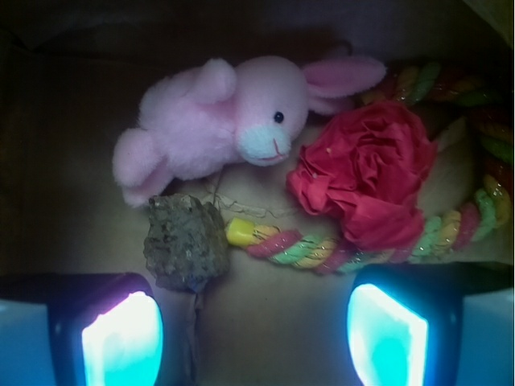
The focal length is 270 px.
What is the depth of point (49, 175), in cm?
12.2
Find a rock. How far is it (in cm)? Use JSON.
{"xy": [186, 244], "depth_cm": 9.7}
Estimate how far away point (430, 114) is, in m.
0.13
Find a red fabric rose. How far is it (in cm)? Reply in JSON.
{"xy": [366, 177], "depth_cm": 9.7}
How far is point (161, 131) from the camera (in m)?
0.09
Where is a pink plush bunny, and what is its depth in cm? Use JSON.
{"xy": [216, 120], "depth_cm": 8.9}
